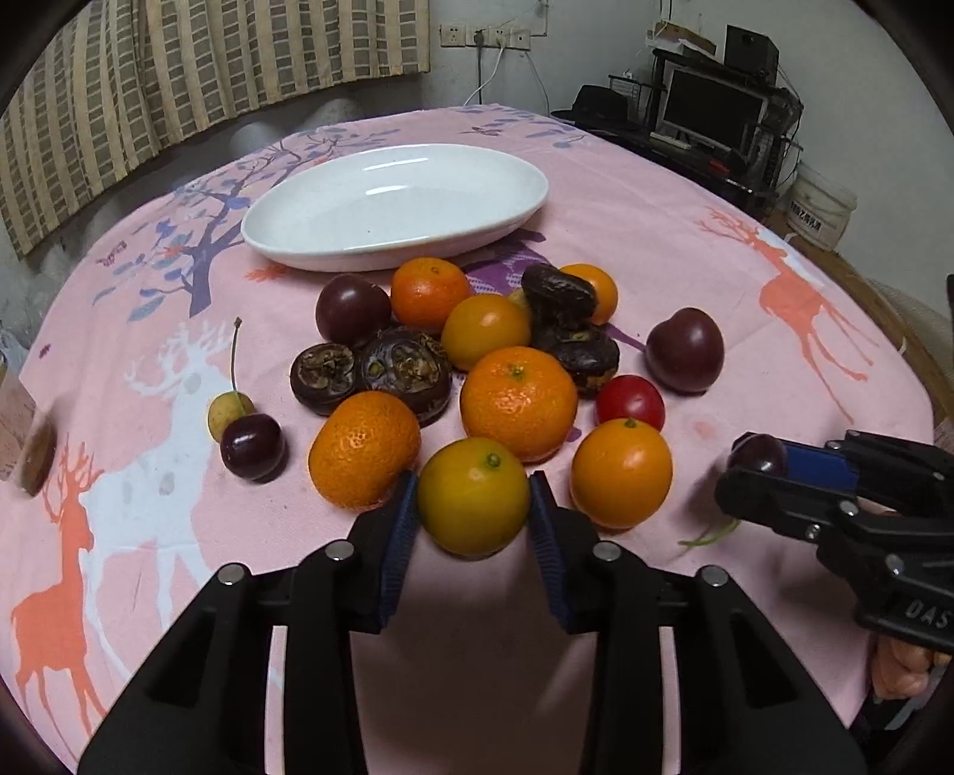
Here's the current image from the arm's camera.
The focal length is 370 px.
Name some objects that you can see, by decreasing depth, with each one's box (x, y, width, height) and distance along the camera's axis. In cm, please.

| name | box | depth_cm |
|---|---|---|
| white oval plate | [241, 144, 307, 128] | 28.8 |
| small yellow fruit | [561, 264, 58, 62] | 17.8 |
| small yellow fruit | [441, 294, 90, 77] | 15.5 |
| dark dried mushroom | [290, 343, 68, 73] | 15.3 |
| dark dried mushroom | [531, 324, 89, 74] | 15.1 |
| dark dried mushroom | [521, 262, 76, 67] | 15.1 |
| dark dried mushroom | [358, 327, 93, 99] | 14.9 |
| small yellow fruit | [207, 391, 49, 53] | 14.1 |
| red cherry tomato | [596, 375, 69, 56] | 13.6 |
| small yellow fruit | [570, 418, 103, 112] | 10.9 |
| small yellow fruit | [417, 438, 114, 121] | 10.0 |

